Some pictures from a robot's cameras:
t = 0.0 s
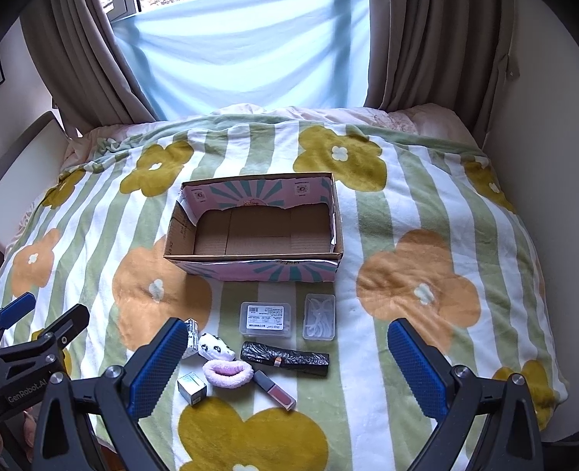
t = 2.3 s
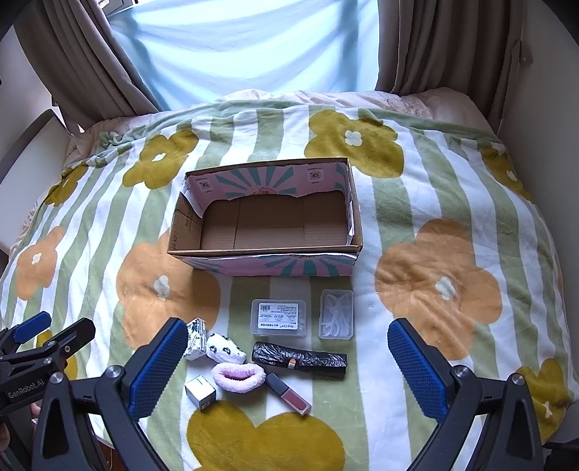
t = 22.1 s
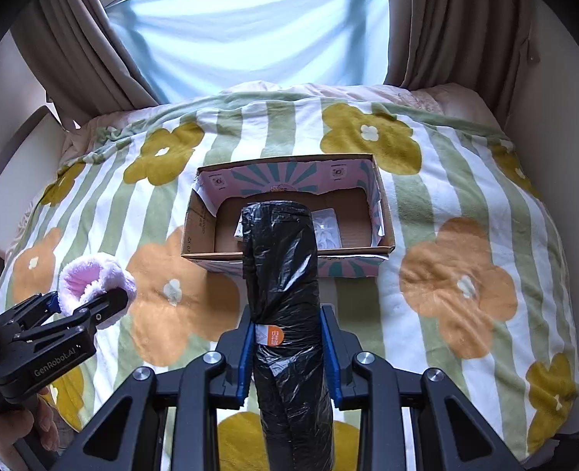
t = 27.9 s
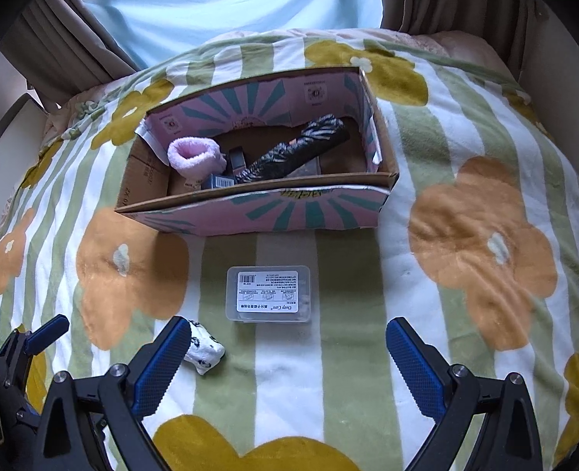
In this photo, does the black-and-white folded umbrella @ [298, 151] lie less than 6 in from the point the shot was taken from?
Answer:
No.
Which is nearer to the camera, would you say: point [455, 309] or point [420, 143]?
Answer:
point [455, 309]
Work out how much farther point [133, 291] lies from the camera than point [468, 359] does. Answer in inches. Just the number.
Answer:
4.2
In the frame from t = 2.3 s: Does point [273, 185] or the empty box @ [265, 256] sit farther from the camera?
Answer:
point [273, 185]
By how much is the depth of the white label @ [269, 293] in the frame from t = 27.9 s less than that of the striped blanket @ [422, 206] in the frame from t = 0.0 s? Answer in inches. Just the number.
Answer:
9.3
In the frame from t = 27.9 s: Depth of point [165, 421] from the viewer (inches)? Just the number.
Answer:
7.0
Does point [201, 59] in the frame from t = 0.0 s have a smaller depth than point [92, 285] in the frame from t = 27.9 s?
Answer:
No.
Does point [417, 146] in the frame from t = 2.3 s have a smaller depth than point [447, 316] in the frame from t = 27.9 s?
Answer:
No.
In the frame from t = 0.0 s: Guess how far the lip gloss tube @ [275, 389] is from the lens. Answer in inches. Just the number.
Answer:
12.2
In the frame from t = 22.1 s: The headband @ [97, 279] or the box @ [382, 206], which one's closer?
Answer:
headband
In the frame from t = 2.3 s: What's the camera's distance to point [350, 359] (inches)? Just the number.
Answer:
12.8
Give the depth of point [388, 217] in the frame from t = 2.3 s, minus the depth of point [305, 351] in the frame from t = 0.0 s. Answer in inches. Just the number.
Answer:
2.7
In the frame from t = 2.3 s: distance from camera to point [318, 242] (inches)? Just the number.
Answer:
17.1
